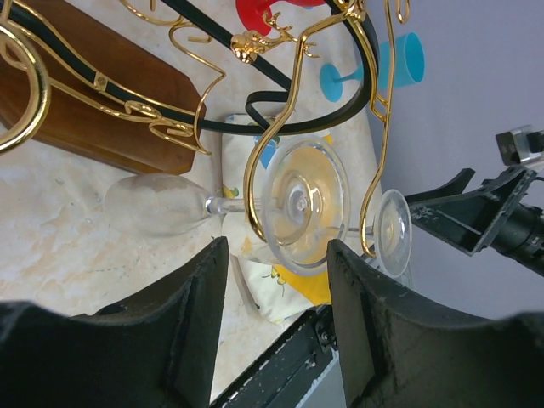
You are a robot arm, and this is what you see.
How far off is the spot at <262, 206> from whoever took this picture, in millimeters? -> 145 mm.
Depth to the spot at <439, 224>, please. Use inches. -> The spot at <439, 224> sits about 13.3 in away.
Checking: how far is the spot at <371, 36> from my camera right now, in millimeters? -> About 189 mm.
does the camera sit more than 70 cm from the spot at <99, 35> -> No.
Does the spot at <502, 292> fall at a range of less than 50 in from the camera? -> Yes.
